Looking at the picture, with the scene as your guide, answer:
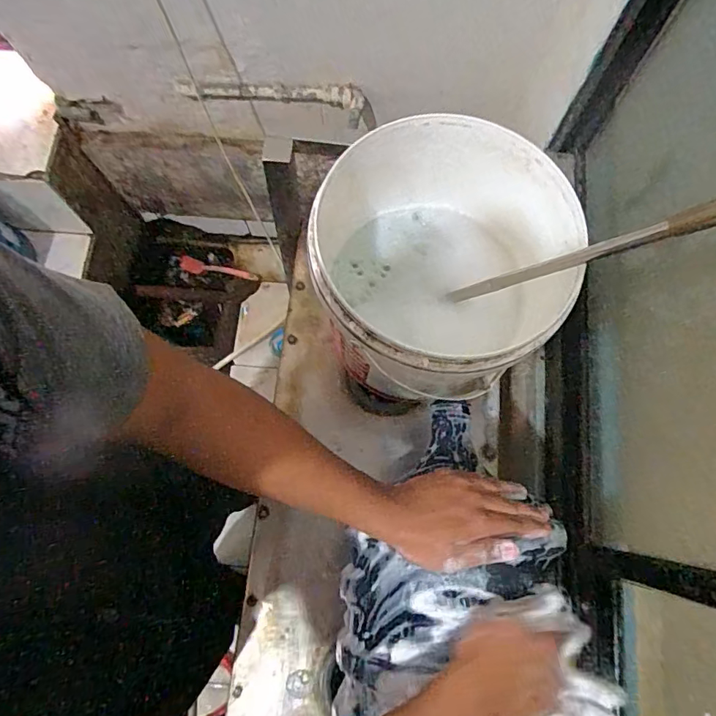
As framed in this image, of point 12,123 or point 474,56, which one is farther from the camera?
point 12,123

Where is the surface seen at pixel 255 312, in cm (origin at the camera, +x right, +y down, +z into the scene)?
(-32.7, -14.6, 155.0)

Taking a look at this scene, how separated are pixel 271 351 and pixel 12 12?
3.050 feet

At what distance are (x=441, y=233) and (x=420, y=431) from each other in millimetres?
302

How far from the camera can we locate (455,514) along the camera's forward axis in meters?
0.469

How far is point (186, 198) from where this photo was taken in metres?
1.417

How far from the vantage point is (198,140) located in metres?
1.201

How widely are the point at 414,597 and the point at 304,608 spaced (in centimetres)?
28.2

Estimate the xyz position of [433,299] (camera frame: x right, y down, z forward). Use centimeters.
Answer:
(10.6, -8.2, 68.7)

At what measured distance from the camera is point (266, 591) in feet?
2.326

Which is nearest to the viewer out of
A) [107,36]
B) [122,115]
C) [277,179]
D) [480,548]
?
[480,548]

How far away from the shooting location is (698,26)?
1.991 ft

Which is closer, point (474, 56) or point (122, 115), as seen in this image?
point (474, 56)

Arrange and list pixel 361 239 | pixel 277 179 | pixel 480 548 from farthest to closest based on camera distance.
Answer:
pixel 277 179
pixel 361 239
pixel 480 548

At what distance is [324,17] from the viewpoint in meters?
0.928

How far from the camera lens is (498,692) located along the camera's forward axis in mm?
416

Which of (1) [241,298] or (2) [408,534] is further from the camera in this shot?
(1) [241,298]

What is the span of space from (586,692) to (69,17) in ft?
4.303

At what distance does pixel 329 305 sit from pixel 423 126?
0.252 m

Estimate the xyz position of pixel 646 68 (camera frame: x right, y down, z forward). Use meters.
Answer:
(0.402, -0.404, 0.681)

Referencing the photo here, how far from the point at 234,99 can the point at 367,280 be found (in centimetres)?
65.6

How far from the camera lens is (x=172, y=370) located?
0.409m

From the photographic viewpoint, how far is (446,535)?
459 mm
